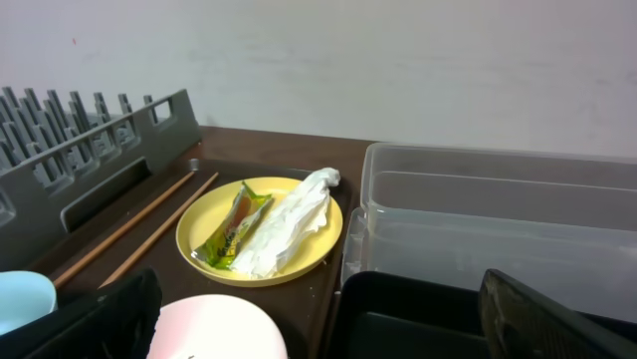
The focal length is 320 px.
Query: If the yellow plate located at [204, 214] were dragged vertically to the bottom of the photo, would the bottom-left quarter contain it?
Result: Yes
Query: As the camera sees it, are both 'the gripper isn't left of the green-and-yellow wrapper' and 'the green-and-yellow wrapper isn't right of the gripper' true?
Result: Yes
